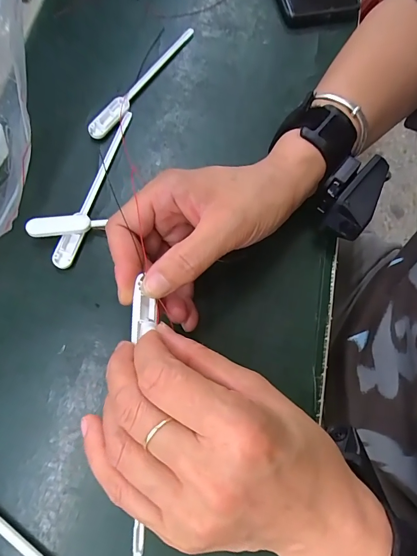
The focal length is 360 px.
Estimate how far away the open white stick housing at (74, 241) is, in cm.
28.2
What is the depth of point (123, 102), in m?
0.314
